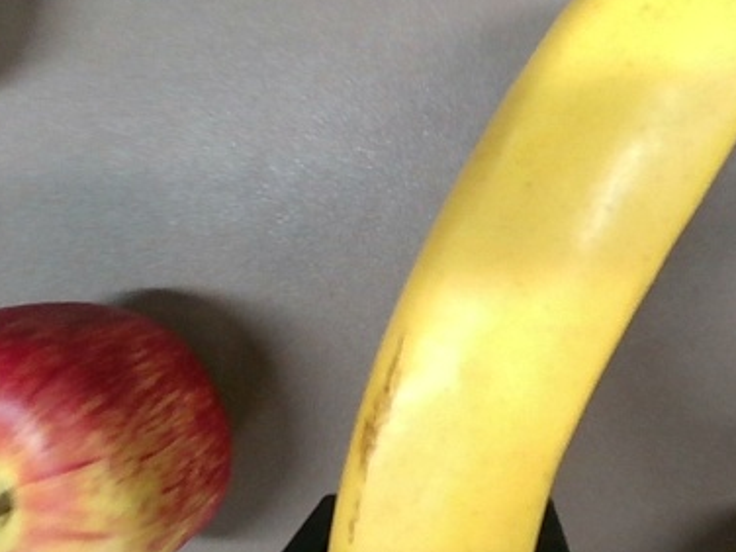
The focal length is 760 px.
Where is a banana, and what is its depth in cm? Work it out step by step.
Pixel: (599, 155)
Opposite edges: (414, 270), (612, 349)
Span in pixels = sqrt((612 - 414)^2 + (349 - 270)^2) = 213 px
Actual span: about 3.5 cm
Depth = focal length * actual span / span in pixels = 760 * 3.5 / 213 = 12.5 cm
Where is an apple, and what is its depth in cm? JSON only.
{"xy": [42, 445], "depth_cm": 14.7}
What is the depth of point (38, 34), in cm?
19.8
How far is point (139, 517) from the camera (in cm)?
15.2
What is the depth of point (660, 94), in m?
0.12
